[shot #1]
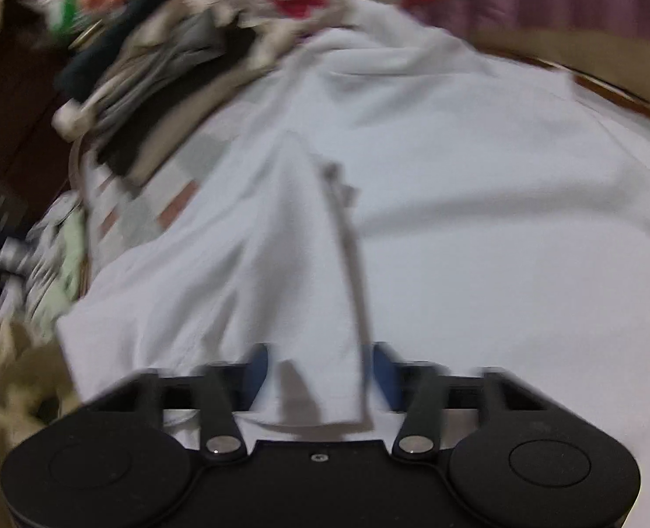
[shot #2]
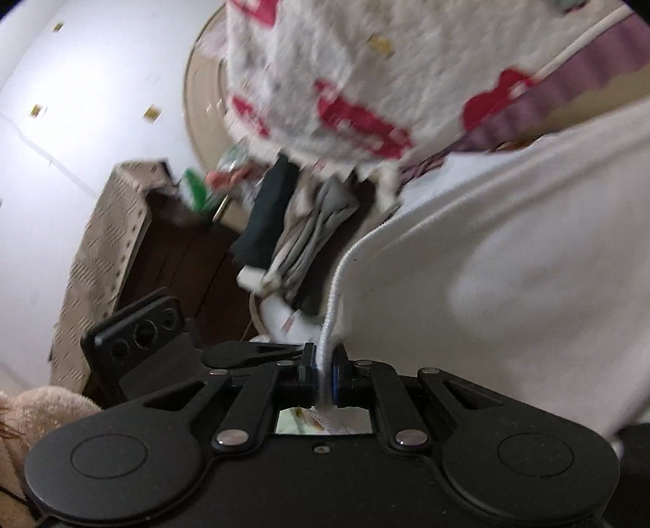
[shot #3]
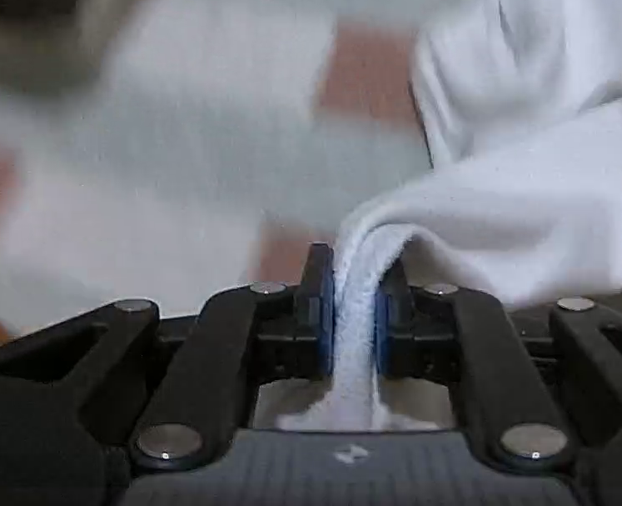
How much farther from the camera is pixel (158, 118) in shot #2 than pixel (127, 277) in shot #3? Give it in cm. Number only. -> 96.9
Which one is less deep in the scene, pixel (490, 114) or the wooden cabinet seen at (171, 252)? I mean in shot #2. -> pixel (490, 114)
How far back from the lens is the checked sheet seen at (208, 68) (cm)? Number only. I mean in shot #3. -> 34.5
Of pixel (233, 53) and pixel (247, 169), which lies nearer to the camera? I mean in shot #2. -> pixel (233, 53)
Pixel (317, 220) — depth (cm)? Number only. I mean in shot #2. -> 58.1
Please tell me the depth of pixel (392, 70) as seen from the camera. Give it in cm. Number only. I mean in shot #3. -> 33.8
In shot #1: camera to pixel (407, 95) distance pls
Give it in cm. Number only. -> 23.2
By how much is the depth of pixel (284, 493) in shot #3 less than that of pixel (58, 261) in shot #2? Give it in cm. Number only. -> 122.0
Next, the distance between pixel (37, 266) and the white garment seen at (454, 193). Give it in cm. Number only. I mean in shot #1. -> 69.9
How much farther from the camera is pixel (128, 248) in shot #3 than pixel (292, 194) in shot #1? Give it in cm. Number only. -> 10.4
